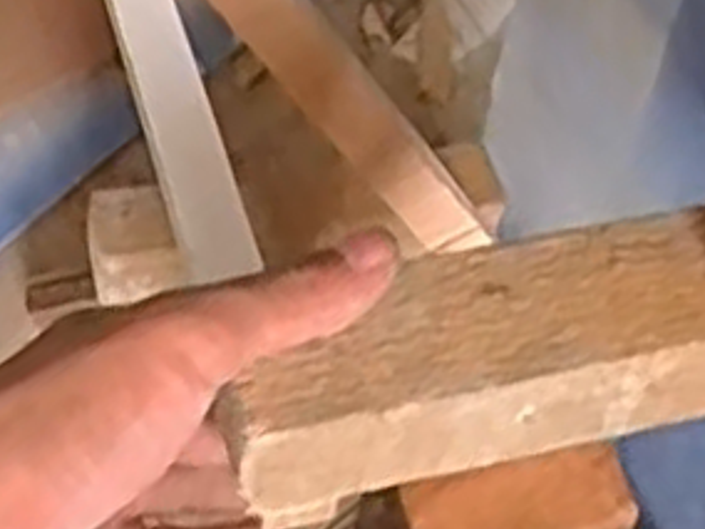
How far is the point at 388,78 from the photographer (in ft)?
2.909

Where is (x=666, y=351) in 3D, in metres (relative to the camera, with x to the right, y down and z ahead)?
(0.076, 0.021, 0.376)

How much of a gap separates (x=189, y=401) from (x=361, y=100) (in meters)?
0.297

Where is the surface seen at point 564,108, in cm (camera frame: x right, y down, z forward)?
(9.1, -6.7, 65.0)

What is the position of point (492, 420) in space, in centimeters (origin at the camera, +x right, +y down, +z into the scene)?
(3.4, 3.8, 37.6)

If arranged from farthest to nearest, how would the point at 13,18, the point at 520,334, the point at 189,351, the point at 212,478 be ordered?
the point at 13,18, the point at 212,478, the point at 520,334, the point at 189,351

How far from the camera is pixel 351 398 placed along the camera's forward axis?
0.356 meters

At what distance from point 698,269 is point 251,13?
0.226 meters

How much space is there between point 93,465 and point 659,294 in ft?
0.492

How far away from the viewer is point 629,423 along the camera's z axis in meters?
0.397

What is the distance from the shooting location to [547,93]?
66.9cm

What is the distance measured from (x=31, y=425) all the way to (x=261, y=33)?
0.276 meters

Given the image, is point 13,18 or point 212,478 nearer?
point 212,478

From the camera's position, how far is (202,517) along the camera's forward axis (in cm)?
42.6

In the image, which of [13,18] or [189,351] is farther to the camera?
[13,18]

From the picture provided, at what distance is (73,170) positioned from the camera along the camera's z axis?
2.676ft

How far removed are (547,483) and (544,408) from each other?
0.028m

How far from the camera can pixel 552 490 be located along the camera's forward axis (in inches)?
15.59

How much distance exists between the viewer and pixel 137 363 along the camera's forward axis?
32.3 centimetres

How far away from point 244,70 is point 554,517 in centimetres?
52.5

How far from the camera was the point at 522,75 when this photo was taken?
0.692 m

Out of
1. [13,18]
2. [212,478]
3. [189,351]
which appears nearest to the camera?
[189,351]

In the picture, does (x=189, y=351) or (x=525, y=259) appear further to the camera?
(x=525, y=259)
